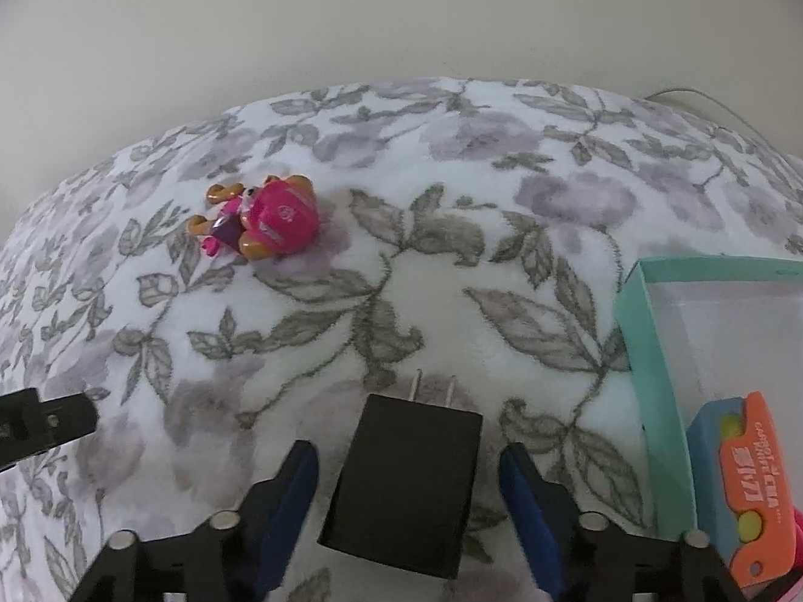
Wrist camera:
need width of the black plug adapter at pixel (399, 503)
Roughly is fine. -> It's about 4 cm across.
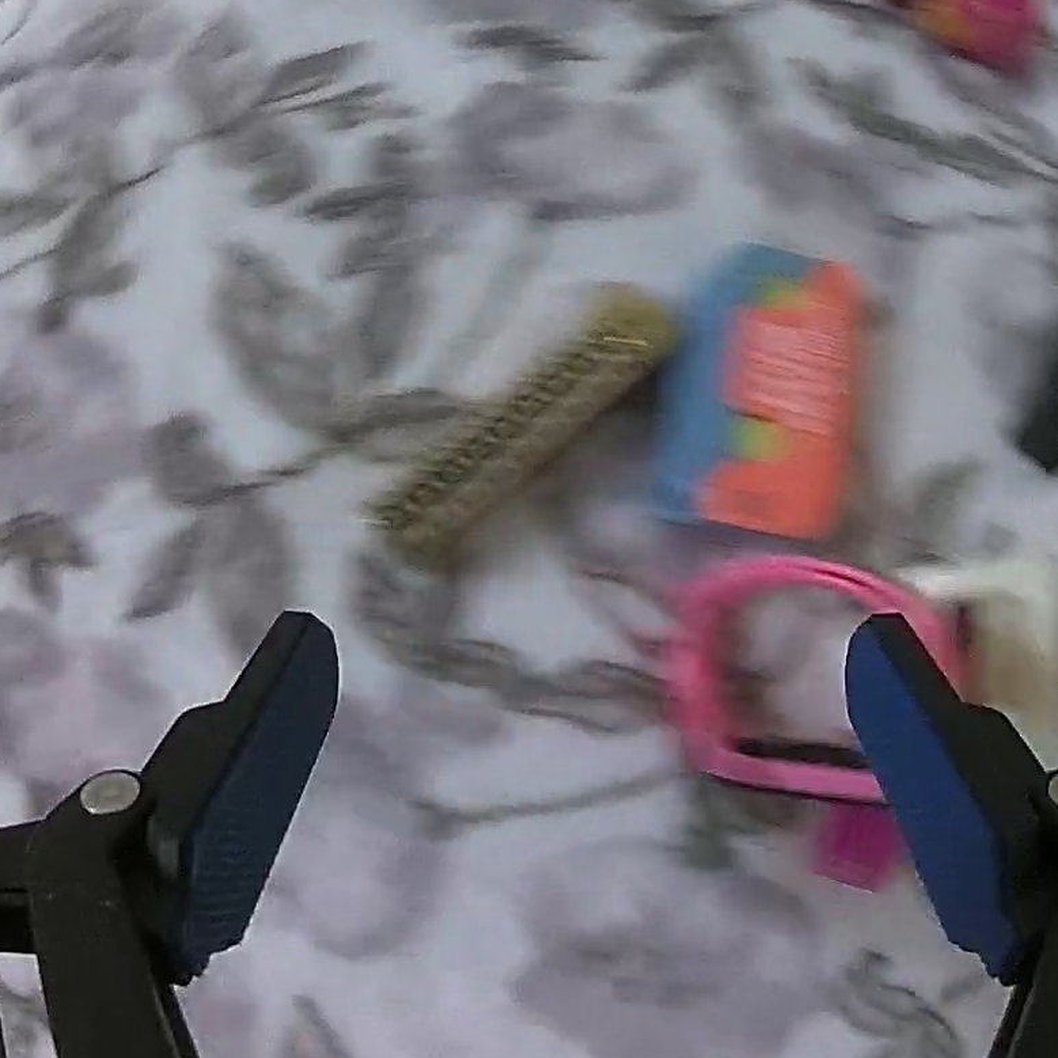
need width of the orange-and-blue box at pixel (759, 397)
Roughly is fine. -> It's about 4 cm across.
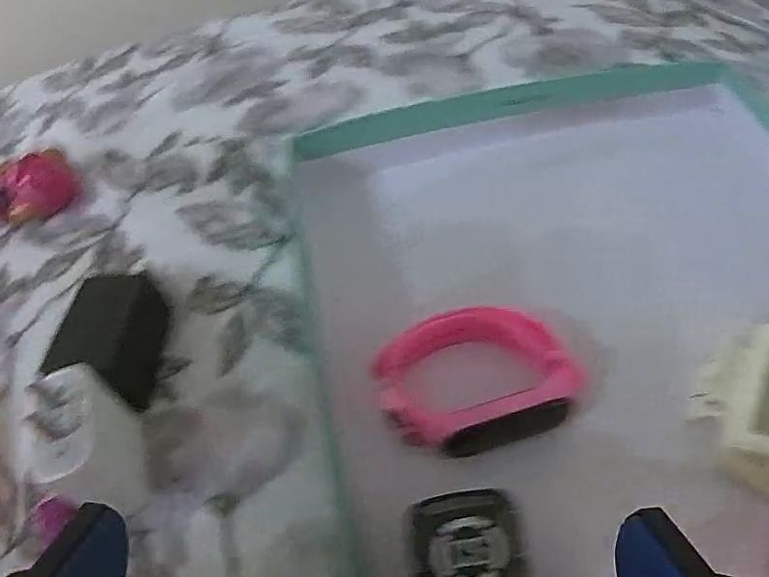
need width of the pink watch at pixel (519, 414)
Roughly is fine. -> It's about 6 cm across.
